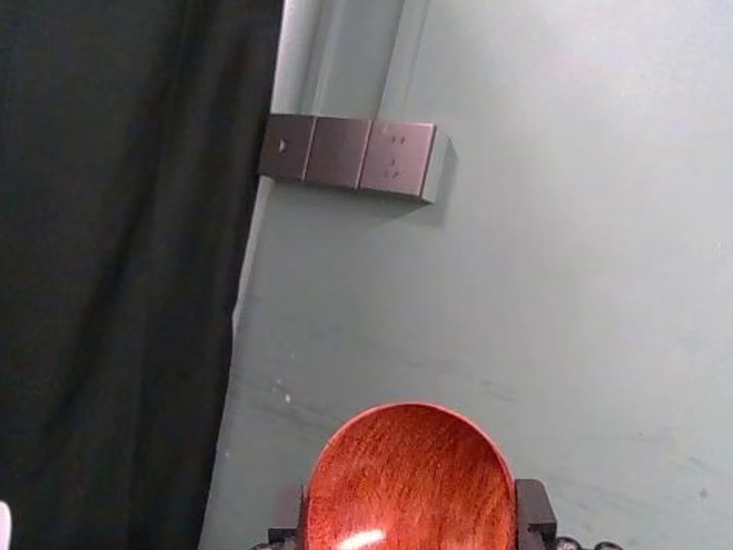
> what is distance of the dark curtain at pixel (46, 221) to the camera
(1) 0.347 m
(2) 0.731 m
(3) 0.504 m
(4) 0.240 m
2
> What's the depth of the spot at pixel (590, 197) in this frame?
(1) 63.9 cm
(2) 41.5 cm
1
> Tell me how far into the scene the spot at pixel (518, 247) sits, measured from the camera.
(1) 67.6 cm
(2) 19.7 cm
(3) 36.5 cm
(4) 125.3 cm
1
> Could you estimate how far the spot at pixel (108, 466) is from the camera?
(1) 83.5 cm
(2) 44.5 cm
1
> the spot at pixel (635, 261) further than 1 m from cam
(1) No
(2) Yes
1
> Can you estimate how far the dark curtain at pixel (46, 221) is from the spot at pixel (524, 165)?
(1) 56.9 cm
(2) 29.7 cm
1
